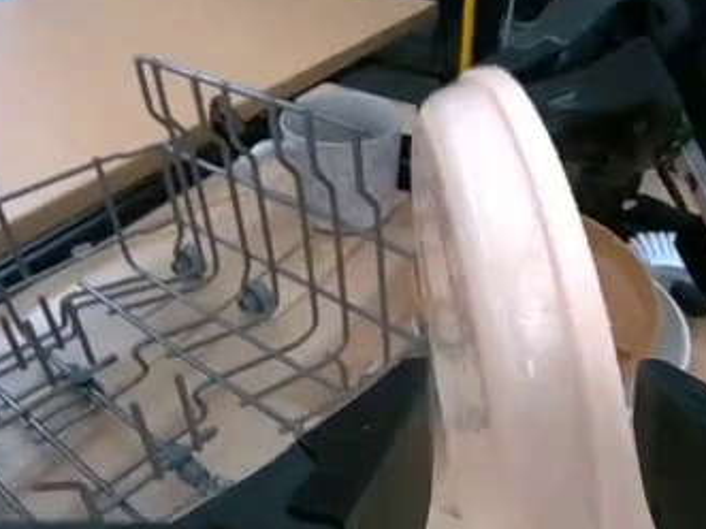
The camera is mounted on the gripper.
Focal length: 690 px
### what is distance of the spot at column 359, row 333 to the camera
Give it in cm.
51.1 centimeters

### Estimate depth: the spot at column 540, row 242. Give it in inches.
5.2 inches

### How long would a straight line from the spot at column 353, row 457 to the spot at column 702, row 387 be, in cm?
4.6 centimeters

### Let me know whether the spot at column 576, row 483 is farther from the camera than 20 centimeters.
No

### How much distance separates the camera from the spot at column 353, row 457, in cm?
7.3 centimeters

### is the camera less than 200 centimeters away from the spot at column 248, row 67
Yes

